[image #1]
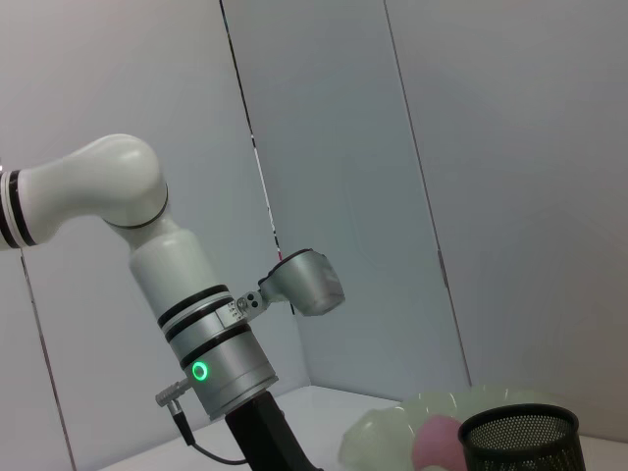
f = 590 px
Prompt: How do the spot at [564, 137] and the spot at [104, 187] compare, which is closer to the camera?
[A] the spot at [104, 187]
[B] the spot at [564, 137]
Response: [A]

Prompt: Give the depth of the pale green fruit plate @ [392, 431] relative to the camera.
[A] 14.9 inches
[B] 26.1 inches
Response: [B]

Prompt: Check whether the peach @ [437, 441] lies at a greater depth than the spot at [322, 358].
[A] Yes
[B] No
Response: [B]

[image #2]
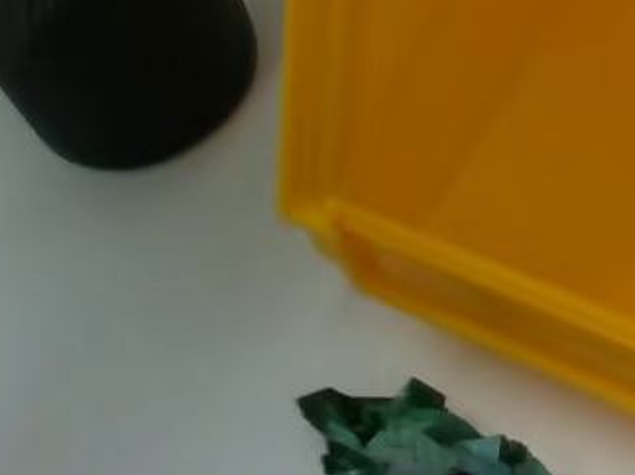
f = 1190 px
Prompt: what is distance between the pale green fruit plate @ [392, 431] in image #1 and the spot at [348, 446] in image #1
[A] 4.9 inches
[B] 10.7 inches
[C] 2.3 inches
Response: [C]

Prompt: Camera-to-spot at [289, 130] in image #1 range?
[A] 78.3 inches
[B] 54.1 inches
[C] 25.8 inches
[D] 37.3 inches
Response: [D]

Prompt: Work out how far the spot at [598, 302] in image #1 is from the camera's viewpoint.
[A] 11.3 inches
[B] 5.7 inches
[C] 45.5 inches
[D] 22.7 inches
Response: [D]

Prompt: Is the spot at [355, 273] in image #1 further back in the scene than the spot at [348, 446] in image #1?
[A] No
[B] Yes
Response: [B]

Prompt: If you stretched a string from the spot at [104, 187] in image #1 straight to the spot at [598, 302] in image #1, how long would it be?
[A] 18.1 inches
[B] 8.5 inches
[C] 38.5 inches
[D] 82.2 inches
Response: [A]

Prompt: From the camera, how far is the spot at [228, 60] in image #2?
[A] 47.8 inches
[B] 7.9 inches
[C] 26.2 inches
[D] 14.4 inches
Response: [D]

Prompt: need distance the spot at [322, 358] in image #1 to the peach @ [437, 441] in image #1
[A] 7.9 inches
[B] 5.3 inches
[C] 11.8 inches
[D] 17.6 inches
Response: [D]

